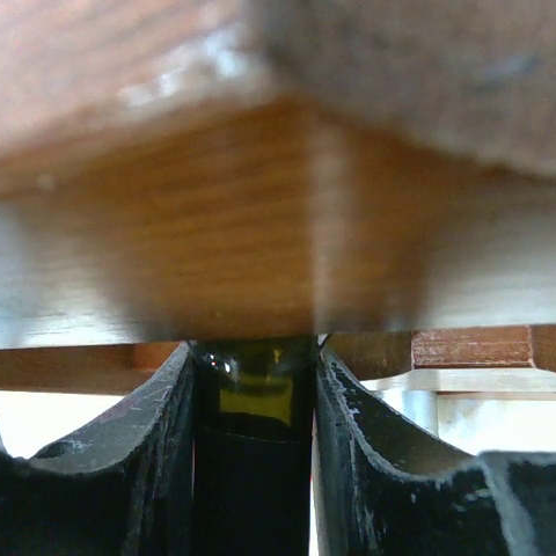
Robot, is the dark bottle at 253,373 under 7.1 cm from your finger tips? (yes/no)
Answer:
yes
